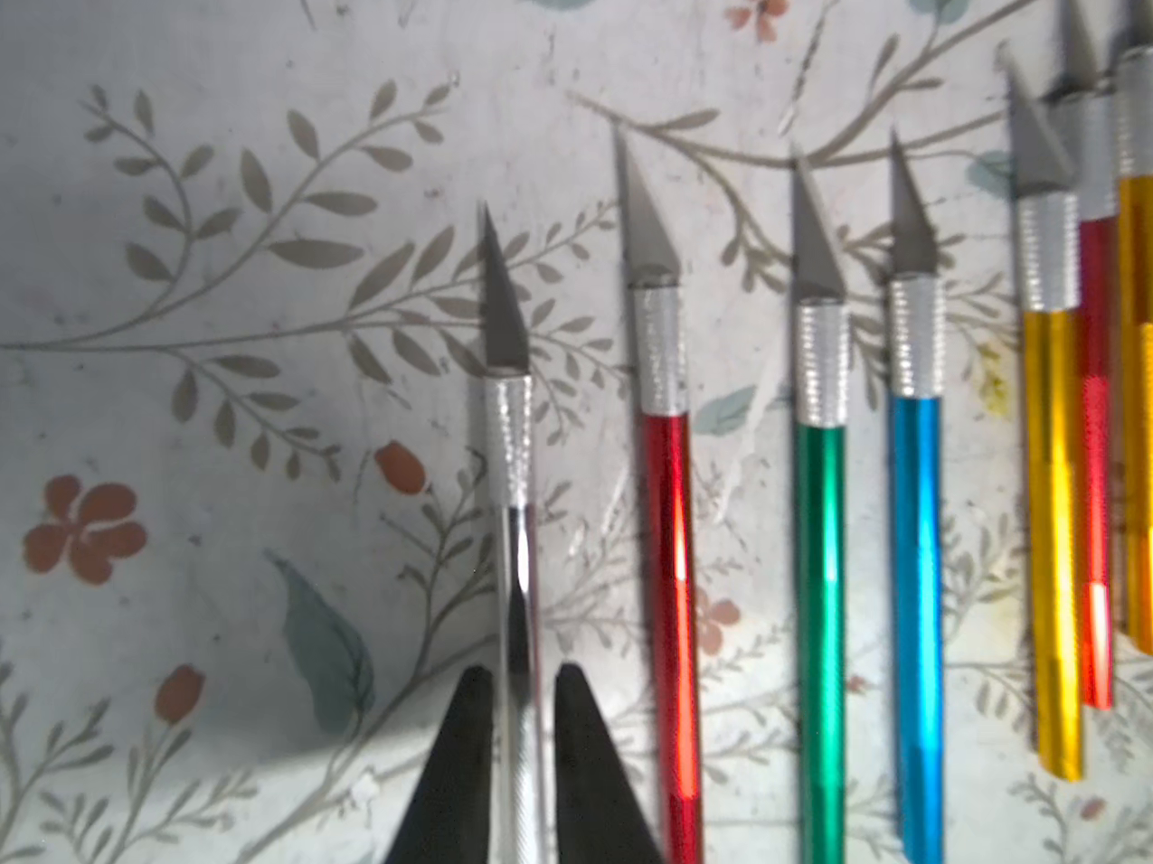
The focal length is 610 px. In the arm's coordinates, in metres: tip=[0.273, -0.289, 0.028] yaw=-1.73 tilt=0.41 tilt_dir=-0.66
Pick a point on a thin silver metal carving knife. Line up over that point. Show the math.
Thin silver metal carving knife: pixel (517, 522)
Spot straight below the gripper: (505, 658)
Offset right in the picture ~ 0.003 m
Offset up in the picture ~ 0.022 m
Picture right, in the arm's axes = (cos(yaw), sin(yaw)) = (cos(-1.73), sin(-1.73)) = (-0.159, -0.987)
Picture up, in the arm's axes = (-sin(yaw), cos(yaw)) = (0.987, -0.159)
Move = offset right * picture right + offset up * picture up = 0.003 * (-0.159, -0.987) + 0.022 * (0.987, -0.159) = (0.021, -0.006) m
Target = tip + move = (0.273, -0.289) + (0.021, -0.006) = (0.294, -0.295) m
Distance to move = sqrt(0.021**2 + (-0.006)**2) = 0.022 m
Lined up before moving (within 0.02 m)? 0.022 >= 0.02, so no
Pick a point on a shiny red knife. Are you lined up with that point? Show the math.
Shiny red knife: pixel (667, 561)
Spot straight below the gripper: (505, 658)
Offset right in the picture ~ 0.027 m
Offset up in the picture ~ 0.015 m
Picture right, in the arm's axes = (cos(yaw), sin(yaw)) = (cos(-1.73), sin(-1.73)) = (-0.159, -0.987)
Picture up, in the arm's axes = (-sin(yaw), cos(yaw)) = (0.987, -0.159)
Move = offset right * picture right + offset up * picture up = 0.027 * (-0.159, -0.987) + 0.015 * (0.987, -0.159) = (0.011, -0.029) m
Target = tip + move = (0.273, -0.289) + (0.011, -0.029) = (0.284, -0.318) m
Distance to move = sqrt(0.011**2 + (-0.029)**2) = 0.031 m
Lined up (within 0.02 m)? 0.031 >= 0.02, so no
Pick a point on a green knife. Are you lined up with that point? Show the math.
Green knife: pixel (822, 561)
Spot straight below the gripper: (505, 658)
Offset right in the picture ~ 0.057 m
Offset up in the picture ~ 0.013 m
Picture right, in the arm's axes = (cos(yaw), sin(yaw)) = (cos(-1.73), sin(-1.73)) = (-0.159, -0.987)
Picture up, in the arm's axes = (-sin(yaw), cos(yaw)) = (0.987, -0.159)
Move = offset right * picture right + offset up * picture up = 0.057 * (-0.159, -0.987) + 0.013 * (0.987, -0.159) = (0.004, -0.058) m
Target = tip + move = (0.273, -0.289) + (0.004, -0.058) = (0.277, -0.347) m
Distance to move = sqrt(0.004**2 + (-0.058)**2) = 0.058 m
Lined up (within 0.02 m)? 0.058 >= 0.02, so no
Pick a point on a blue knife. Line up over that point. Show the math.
Blue knife: pixel (918, 561)
Spot straight below the gripper: (505, 658)
Offset right in the picture ~ 0.077 m
Offset up in the picture ~ 0.011 m
Picture right, in the arm's axes = (cos(yaw), sin(yaw)) = (cos(-1.73), sin(-1.73)) = (-0.159, -0.987)
Picture up, in the arm's axes = (-sin(yaw), cos(yaw)) = (0.987, -0.159)
Move = offset right * picture right + offset up * picture up = 0.077 * (-0.159, -0.987) + 0.011 * (0.987, -0.159) = (-0.001, -0.078) m
Target = tip + move = (0.273, -0.289) + (-0.001, -0.078) = (0.272, -0.367) m
Distance to move = sqrt((-0.001)**2 + (-0.078)**2) = 0.078 m
Lined up before moving (within 0.02 m)? 0.078 >= 0.02, so no
